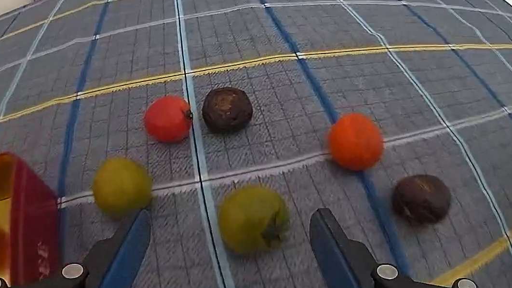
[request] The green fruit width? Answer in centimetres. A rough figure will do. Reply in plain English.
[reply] The green fruit is approximately 4 cm in width.
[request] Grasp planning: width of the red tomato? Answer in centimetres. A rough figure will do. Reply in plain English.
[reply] The red tomato measures 3 cm across.
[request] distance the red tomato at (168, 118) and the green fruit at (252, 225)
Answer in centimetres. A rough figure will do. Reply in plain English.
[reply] distance from the red tomato to the green fruit is roughly 9 cm
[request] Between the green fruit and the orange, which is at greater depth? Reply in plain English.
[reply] Between the orange and the green fruit, the one that lies farther from the camera is the orange.
